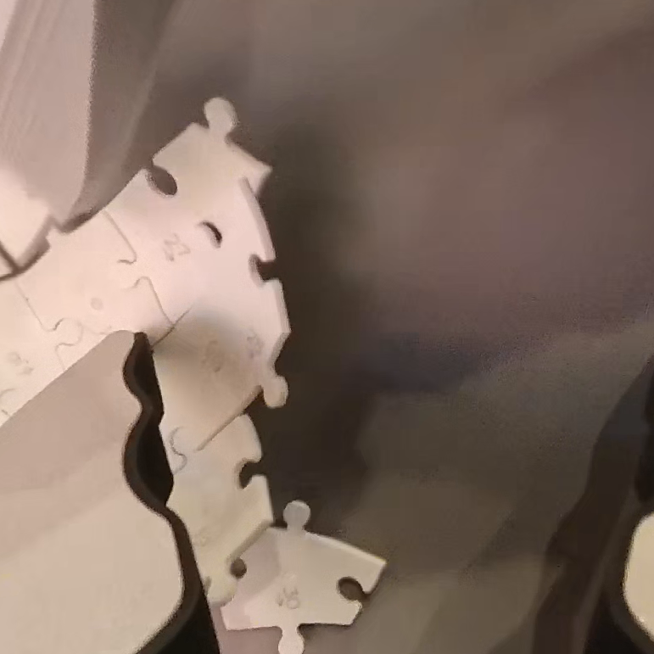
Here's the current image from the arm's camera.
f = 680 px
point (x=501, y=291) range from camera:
14.0 cm
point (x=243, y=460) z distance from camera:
12.8 cm
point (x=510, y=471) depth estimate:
14.2 cm
